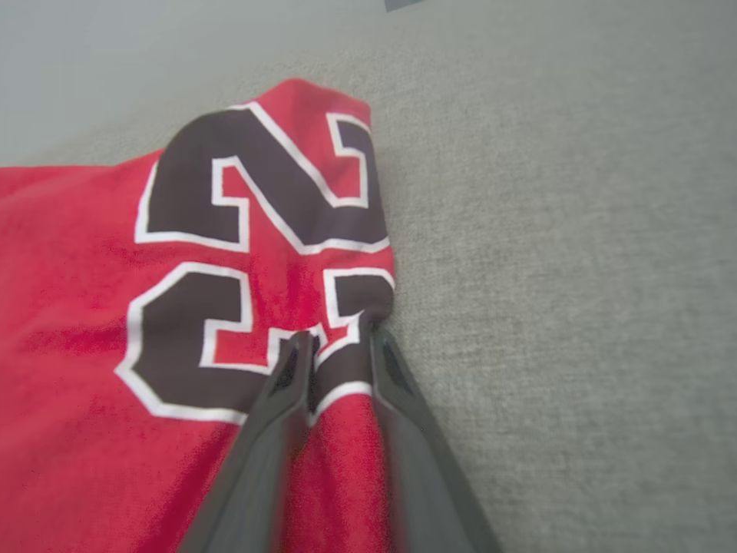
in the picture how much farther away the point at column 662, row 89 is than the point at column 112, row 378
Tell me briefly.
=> Roughly 0.033 m farther from the camera.
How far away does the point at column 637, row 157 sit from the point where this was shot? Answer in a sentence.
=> The camera is 0.101 m from the point at column 637, row 157.
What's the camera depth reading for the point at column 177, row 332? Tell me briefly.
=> Somewhere near 0.085 m.
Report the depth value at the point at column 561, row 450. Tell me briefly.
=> About 0.068 m.
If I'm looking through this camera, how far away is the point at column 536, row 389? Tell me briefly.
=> Maybe 0.075 m.
